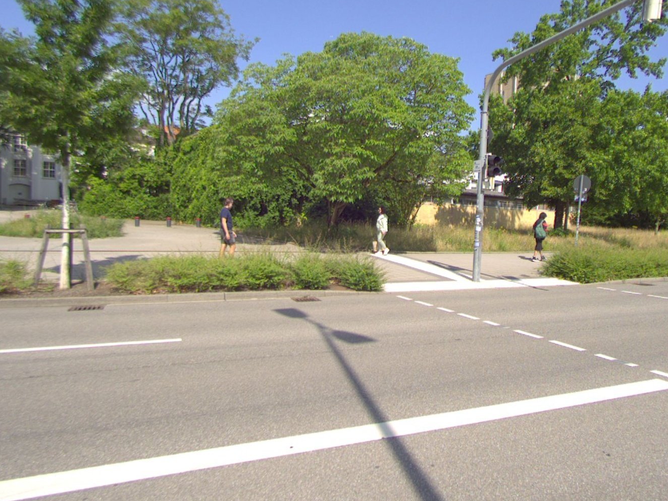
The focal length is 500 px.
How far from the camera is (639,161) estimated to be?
22.9m

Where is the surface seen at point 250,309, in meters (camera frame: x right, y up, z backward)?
(-1.39, -0.95, -8.55)

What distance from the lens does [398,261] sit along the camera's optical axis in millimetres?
15632

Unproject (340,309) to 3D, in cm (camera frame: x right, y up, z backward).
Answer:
(12, -97, -857)

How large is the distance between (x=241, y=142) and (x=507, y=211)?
28.6 m

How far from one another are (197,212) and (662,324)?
2599cm

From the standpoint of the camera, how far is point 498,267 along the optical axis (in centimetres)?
1513

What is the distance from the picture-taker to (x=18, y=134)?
8960 millimetres

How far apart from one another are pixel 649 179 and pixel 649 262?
10.9m

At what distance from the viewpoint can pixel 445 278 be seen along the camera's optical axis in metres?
12.8

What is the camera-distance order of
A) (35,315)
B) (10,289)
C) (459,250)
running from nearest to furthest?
(35,315)
(10,289)
(459,250)

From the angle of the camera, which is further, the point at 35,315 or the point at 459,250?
the point at 459,250

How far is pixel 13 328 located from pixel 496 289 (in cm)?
929

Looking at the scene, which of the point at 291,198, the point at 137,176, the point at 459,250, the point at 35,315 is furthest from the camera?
the point at 137,176

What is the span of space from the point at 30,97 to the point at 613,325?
32.4 ft

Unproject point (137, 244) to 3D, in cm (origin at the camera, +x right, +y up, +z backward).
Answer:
(-672, 22, -1749)

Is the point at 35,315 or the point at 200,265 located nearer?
the point at 35,315

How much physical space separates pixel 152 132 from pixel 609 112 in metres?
31.3

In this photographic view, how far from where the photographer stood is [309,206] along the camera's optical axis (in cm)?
2731

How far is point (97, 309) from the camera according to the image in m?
8.31

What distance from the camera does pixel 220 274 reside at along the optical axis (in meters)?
9.92

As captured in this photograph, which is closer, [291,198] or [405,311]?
[405,311]

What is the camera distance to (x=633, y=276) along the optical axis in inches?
564
